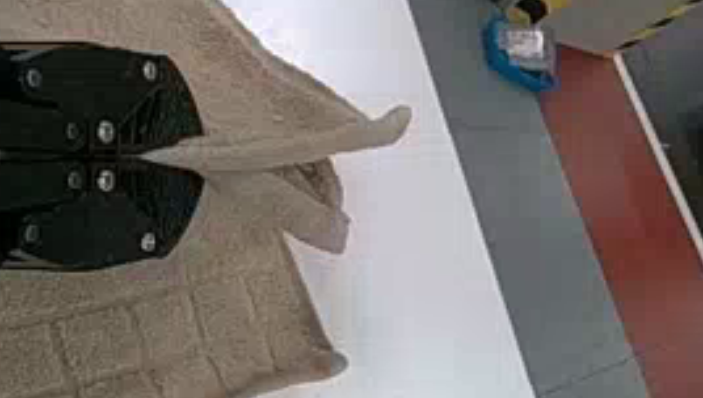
How far away does the spot at pixel <38, 27> sit from the point where this was shot? I need it in meters. Digits only. -> 0.28
How far away does the spot at pixel <628, 265> sit from the point where this was shot? I need it in meters. Digits only. -> 2.07
How far away does the spot at pixel <344, 323> sit from the point where this was shot? I need it in meters. Digits only. -> 0.34
How far away does the spot at pixel <486, 176> sit from the point where this was shot? I need it in meters. Digits only. -> 1.80
How far away does the spot at pixel <622, 35> sit from the point where this was shot? I need it in meters. Digits only. -> 2.53
How far away does the spot at pixel <680, 179> sit from the point where this was shot? I need it in meters. Digits only. -> 2.66
How much distance separates the camera from the spot at pixel <379, 82>? I need it in meters. Digits only. -> 0.44
